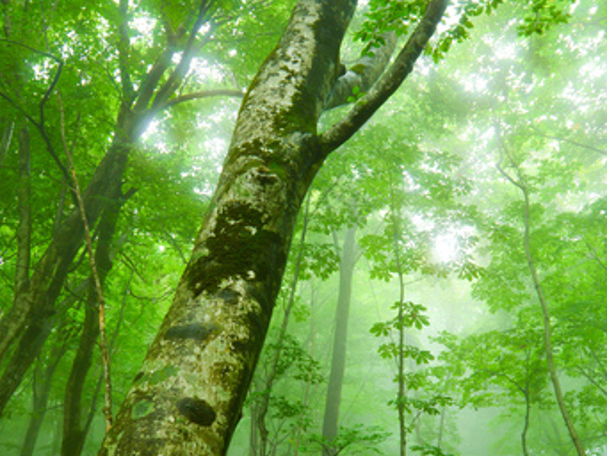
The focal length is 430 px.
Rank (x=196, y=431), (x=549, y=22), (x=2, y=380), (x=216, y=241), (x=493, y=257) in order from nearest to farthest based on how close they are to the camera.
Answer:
(x=196, y=431)
(x=216, y=241)
(x=549, y=22)
(x=2, y=380)
(x=493, y=257)

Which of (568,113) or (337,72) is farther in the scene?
(568,113)

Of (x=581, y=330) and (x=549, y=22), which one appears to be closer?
(x=549, y=22)

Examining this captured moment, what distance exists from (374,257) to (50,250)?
5152mm

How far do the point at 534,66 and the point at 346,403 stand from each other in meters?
15.4

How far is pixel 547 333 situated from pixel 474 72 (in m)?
10.2

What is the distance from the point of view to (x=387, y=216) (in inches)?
318

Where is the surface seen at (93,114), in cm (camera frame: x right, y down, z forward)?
(-321, -171, 693)

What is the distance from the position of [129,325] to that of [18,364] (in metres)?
5.23

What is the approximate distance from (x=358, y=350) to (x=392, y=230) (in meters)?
13.8

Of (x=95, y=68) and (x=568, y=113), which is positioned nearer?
(x=95, y=68)

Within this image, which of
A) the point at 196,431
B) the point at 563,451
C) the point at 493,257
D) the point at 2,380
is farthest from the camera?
the point at 563,451

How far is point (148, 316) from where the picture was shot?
1214 centimetres

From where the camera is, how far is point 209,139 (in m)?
14.4

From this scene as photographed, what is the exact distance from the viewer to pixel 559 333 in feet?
25.2

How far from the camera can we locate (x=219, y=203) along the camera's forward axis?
2.06 meters

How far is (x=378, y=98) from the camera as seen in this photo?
2376 mm

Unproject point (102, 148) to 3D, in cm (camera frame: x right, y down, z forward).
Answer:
(-380, -147, 851)

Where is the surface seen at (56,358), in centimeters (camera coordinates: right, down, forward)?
(-646, 350, 1144)

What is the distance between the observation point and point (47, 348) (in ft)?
43.7

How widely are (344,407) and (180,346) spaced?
19491mm

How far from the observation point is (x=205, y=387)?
4.81 feet

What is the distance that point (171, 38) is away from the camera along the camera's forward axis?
7.65 meters
